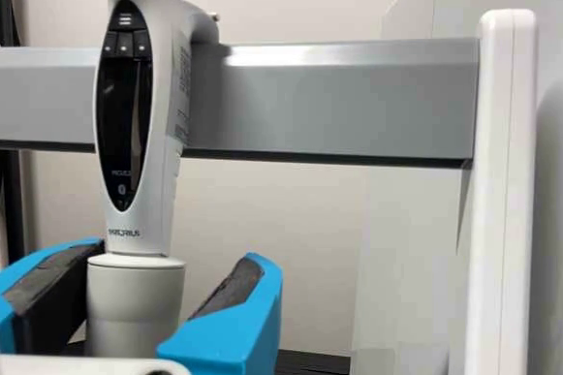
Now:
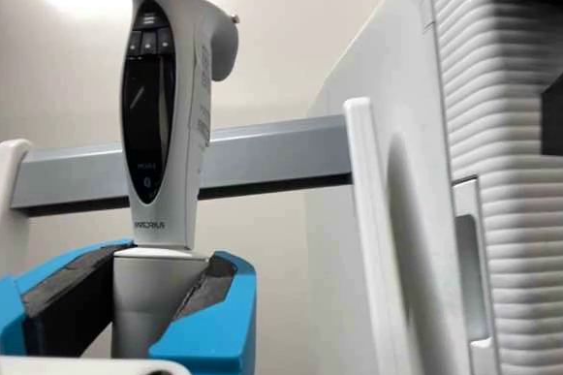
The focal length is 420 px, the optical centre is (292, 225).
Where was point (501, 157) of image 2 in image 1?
out of view
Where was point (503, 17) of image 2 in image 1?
out of view
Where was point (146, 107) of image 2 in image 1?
moved
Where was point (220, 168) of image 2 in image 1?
[255, 115]
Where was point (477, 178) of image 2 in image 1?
out of view
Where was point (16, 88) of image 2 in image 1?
out of view
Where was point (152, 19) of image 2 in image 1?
moved
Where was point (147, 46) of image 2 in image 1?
moved
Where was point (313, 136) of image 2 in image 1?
[416, 75]
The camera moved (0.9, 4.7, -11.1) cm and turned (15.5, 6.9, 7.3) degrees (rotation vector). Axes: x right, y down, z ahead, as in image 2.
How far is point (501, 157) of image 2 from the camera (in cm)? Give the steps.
Match in image 1: out of view, so can't triangulate
Estimated depth ≈ 22.3 cm
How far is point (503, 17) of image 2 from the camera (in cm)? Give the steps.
Match in image 1: out of view, so can't triangulate
Estimated depth ≈ 23.0 cm
